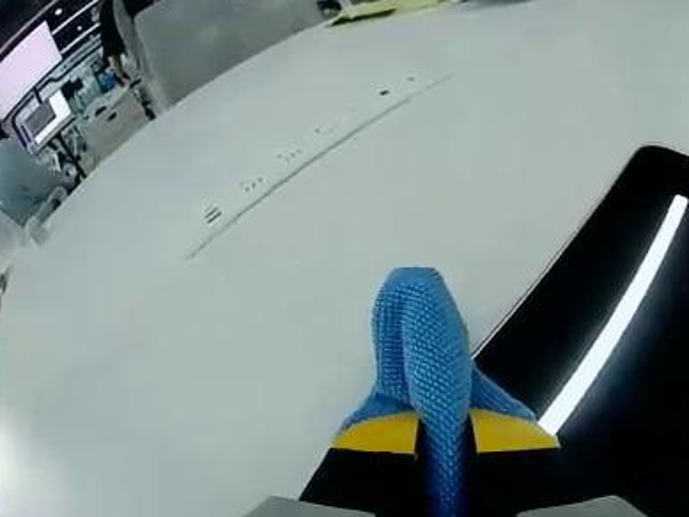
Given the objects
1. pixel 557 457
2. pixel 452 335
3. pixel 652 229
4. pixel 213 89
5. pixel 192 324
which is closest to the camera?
pixel 557 457

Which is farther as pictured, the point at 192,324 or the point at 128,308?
the point at 128,308

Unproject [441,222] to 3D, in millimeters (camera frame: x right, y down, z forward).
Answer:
(53, -20, 200)

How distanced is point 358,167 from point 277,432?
18.7 centimetres

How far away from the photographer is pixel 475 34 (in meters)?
0.409

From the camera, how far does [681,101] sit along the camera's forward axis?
0.192 m

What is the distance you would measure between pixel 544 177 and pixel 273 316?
0.573 feet

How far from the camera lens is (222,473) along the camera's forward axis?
150 mm

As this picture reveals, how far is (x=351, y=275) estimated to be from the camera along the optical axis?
200 millimetres

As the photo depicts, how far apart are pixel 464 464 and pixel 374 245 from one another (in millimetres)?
140

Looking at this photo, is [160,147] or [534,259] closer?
[534,259]

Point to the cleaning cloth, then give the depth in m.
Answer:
[425,346], 0.112 m

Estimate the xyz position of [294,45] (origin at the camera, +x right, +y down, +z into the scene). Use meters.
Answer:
(-0.125, -0.434, 0.686)

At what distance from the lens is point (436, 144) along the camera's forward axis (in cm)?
25.3

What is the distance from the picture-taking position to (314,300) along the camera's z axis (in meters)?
0.198

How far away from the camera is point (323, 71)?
1.539 feet

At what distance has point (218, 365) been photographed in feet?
0.633

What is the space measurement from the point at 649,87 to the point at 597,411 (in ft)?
0.957
